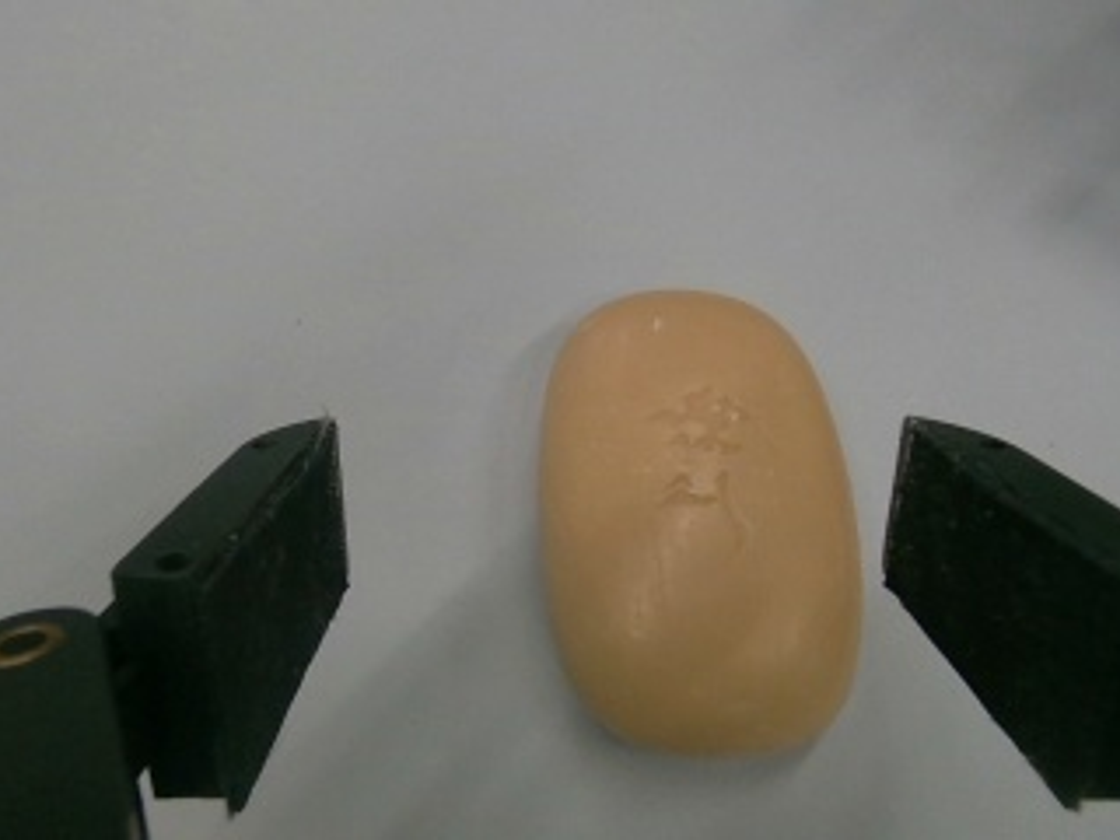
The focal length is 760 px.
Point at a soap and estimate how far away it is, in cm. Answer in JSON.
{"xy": [705, 526], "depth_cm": 12.9}
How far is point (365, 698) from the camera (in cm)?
13.8
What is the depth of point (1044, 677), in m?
0.073
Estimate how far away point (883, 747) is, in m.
0.135
